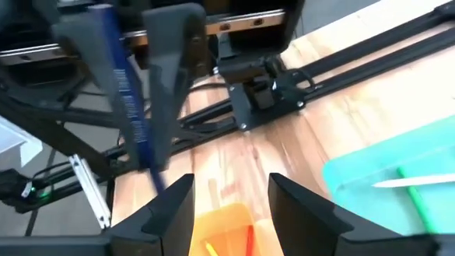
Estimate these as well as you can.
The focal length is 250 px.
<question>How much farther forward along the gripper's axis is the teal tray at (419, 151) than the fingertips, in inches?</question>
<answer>8.7 in</answer>
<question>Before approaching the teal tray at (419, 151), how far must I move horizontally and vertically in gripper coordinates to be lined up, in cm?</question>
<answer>right by 27.6 cm; down by 7.9 cm</answer>
